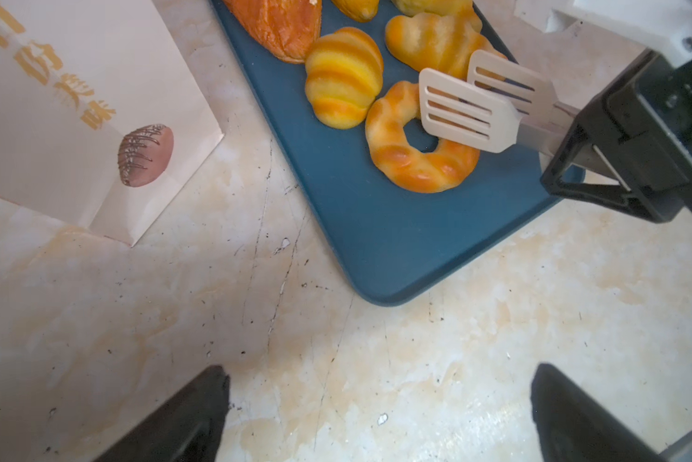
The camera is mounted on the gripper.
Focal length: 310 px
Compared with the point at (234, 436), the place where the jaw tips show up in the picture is higher.
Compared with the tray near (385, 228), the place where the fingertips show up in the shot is lower.
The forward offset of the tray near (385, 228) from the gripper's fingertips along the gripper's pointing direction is 17.0 cm.
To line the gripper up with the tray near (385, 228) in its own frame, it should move 0.8 cm right and 4.9 cm down.
